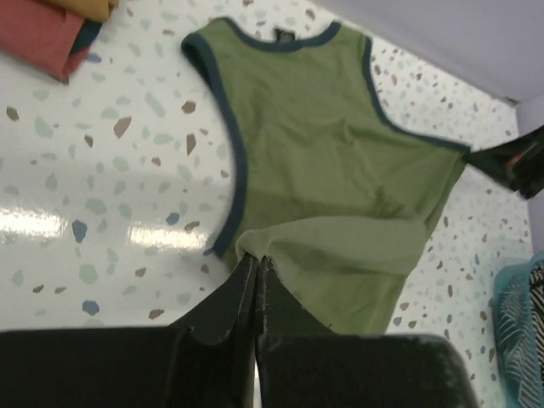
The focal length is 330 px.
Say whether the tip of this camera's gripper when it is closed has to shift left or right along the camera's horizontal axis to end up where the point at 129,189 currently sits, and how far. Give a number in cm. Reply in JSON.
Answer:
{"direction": "left", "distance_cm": 14.5}

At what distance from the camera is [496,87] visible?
76.7 centimetres

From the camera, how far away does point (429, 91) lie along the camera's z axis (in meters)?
0.63

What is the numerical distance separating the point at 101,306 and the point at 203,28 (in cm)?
34.3

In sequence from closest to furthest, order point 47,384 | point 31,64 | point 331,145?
point 47,384 → point 31,64 → point 331,145

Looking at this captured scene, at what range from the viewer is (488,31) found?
604mm

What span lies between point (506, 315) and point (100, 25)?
738 mm

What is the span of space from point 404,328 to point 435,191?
22.0 cm

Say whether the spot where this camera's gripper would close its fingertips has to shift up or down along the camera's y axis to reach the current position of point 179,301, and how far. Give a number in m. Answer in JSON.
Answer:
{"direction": "down", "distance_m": 0.075}

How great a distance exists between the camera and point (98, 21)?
0.35m

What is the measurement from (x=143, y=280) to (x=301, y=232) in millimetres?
174

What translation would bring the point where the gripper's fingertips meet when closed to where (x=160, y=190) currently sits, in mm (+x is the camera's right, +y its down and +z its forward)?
(-118, -42, 209)

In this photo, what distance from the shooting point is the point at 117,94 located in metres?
0.35

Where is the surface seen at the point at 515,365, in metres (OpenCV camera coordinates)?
(0.397, 0.265, 0.546)

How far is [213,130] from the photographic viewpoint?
40.1 centimetres

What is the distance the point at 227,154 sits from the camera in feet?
1.32

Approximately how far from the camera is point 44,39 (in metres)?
0.30

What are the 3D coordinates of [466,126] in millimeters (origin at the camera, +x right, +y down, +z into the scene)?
(387, -165, 672)

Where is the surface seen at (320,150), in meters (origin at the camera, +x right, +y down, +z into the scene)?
(0.061, -0.079, 0.469)

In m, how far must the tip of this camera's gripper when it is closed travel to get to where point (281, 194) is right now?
0.28

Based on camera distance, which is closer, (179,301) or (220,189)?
(179,301)

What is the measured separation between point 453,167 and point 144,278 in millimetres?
500

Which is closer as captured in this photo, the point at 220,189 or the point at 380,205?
the point at 220,189

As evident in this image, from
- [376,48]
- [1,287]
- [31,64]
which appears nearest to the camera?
[1,287]

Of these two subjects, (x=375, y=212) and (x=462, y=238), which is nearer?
(x=375, y=212)

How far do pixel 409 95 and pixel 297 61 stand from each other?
240 mm

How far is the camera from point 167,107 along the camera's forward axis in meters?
0.38
